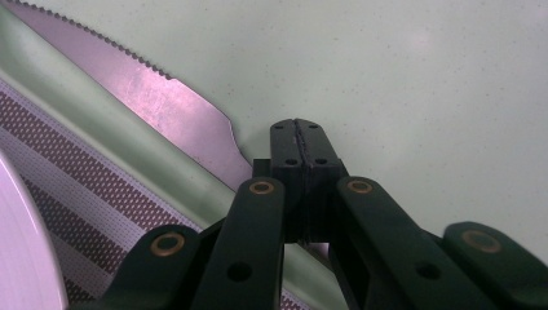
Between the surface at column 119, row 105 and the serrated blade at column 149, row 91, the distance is 13 mm.
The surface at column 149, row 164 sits 107 mm from the camera.
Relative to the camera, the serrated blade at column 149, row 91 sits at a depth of 111 mm.
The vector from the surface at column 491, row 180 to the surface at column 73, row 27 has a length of 179 mm.
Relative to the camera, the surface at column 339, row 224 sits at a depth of 75 mm.
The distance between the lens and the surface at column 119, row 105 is 112 mm.
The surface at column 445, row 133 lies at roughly 112 mm from the camera.
